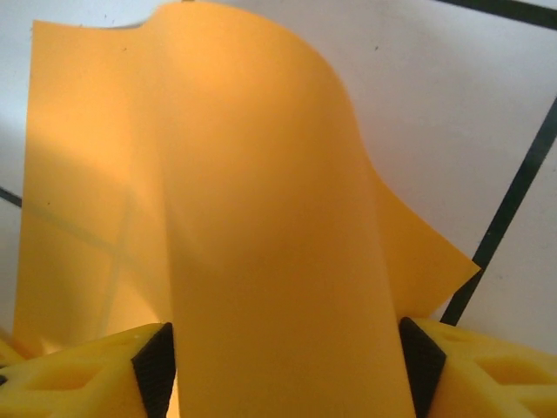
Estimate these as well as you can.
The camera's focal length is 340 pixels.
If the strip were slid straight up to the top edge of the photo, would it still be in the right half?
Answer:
yes
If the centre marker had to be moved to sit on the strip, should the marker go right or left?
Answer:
right
